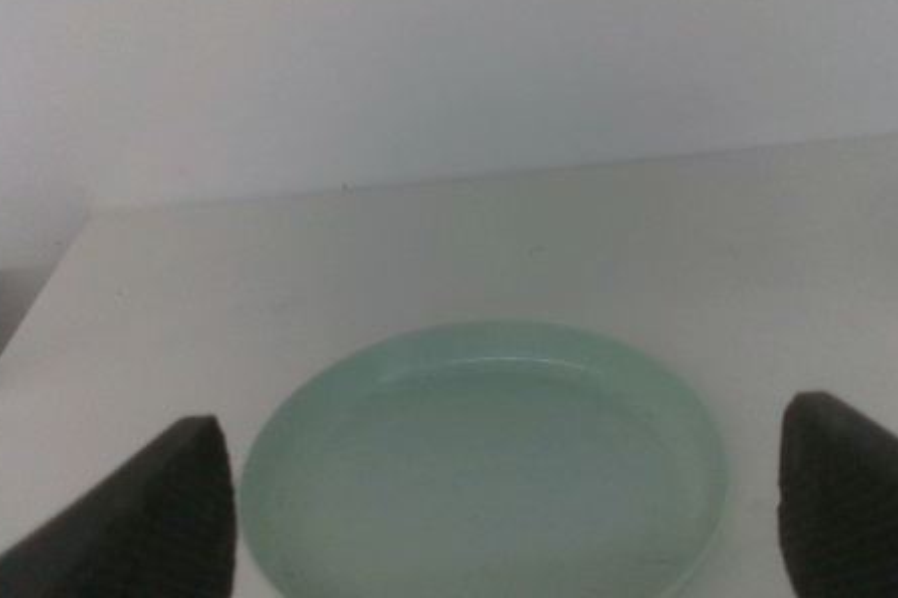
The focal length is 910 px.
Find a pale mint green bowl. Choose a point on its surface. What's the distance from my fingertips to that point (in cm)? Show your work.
Where the fingertips would meet: at (522, 459), depth ~ 11.9 cm
Pale mint green bowl: at (491, 460), depth ~ 37.7 cm
Ahead = object depth - fingertip depth = 37.7 - 11.9 = 25.8 cm
Right of the fingertips ~ -0.5 cm
Down from the fingertips ~ 6.2 cm
Straight-line distance = sqrt(ahead**2 + right**2 + down**2) = sqrt(25.8**2 + (-0.5)**2 + 6.2**2) = 26.5 cm
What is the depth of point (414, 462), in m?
0.38
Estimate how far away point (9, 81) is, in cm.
60.1
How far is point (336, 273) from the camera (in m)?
0.54
